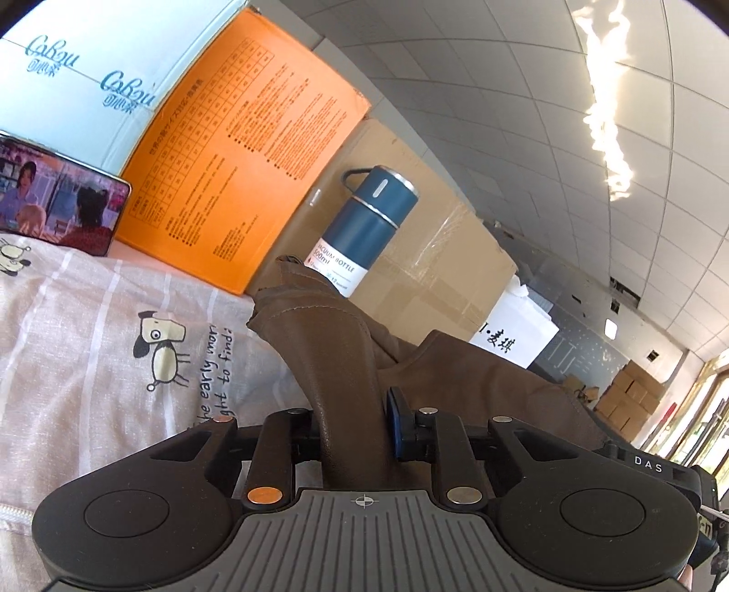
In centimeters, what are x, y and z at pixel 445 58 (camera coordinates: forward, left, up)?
(222.1, -65.2, 212.5)

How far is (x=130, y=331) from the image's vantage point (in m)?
0.155

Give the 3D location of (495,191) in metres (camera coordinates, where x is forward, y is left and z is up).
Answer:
(4.182, -1.720, 1.638)

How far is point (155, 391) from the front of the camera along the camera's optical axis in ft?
0.478

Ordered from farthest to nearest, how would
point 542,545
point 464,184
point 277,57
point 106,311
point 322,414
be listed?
point 464,184
point 277,57
point 106,311
point 322,414
point 542,545

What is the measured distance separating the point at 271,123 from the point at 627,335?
19.919 feet

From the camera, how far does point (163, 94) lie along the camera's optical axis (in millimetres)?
199

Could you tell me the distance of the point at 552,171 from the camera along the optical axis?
2718mm

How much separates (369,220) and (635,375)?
12.498 feet

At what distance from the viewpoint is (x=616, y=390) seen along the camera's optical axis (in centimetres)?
285.9

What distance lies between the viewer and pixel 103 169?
197mm

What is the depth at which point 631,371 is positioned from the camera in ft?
9.240

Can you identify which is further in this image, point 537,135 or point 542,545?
point 537,135

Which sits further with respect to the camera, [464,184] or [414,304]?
[464,184]

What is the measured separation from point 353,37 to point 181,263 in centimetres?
355.6

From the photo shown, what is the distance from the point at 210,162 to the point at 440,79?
3.148 m

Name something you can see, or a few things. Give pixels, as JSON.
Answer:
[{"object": "brown garment", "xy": [328, 364]}]

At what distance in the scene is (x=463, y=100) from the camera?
8.820ft
